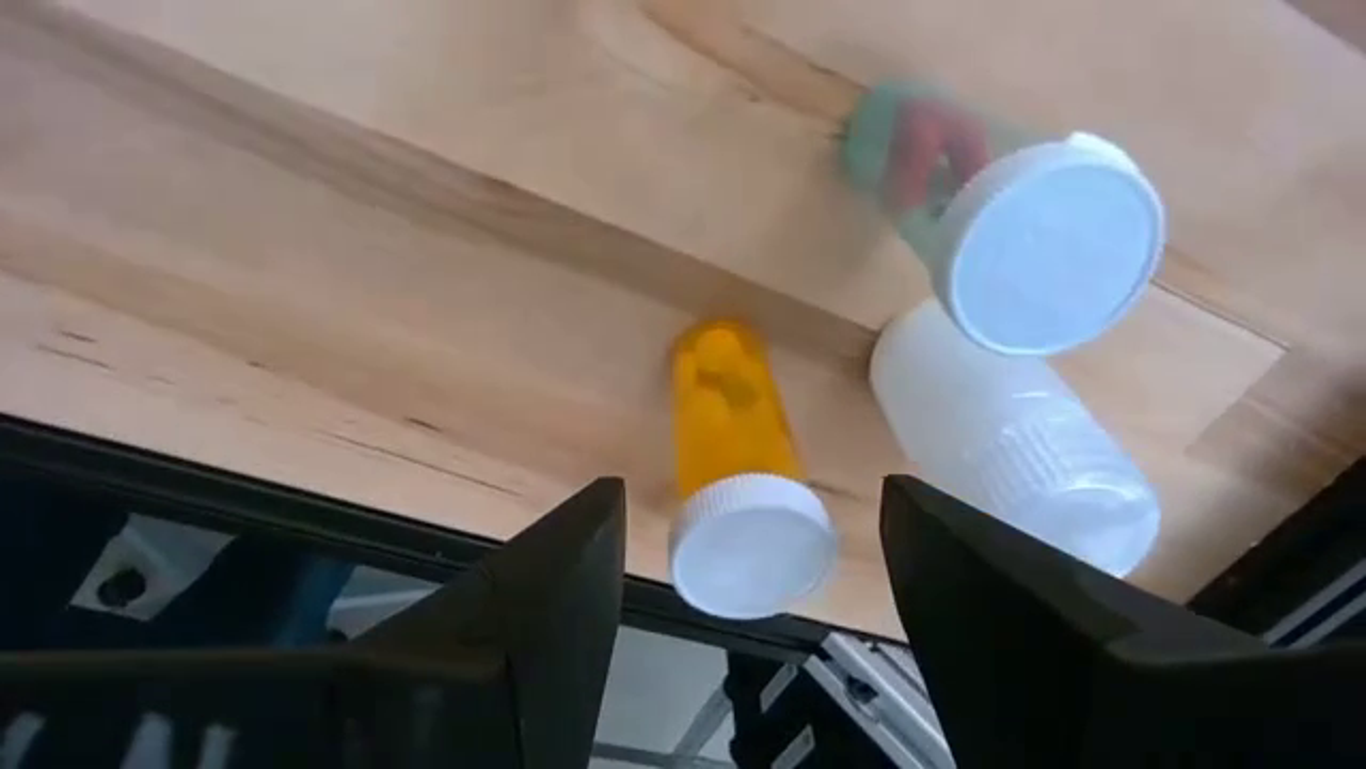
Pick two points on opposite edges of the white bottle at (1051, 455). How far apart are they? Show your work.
Real size ≈ 6.4 cm
Edges: (872, 360), (1160, 513)
Size in pixels = √((1160 - 872)² + (513 - 360)²) = 326 px
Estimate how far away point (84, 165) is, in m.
0.13
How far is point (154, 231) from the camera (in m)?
0.13
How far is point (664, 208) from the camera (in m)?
0.14
